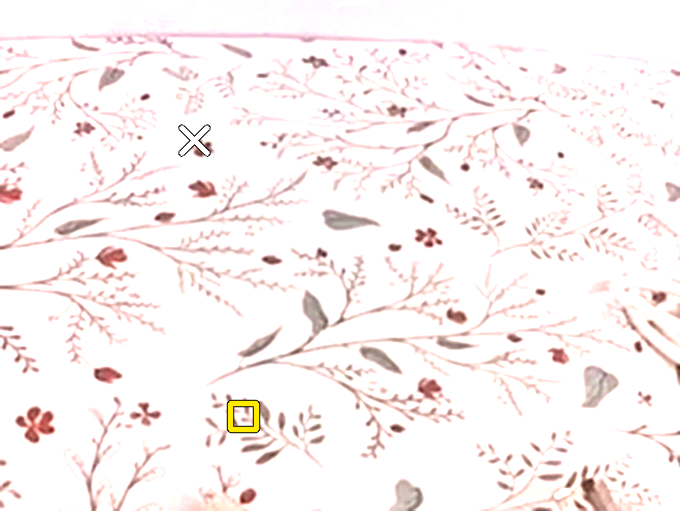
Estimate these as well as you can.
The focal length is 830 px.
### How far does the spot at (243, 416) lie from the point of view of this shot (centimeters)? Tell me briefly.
Roughly 34.4 cm.

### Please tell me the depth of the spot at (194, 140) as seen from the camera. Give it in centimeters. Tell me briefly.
48.6 cm.

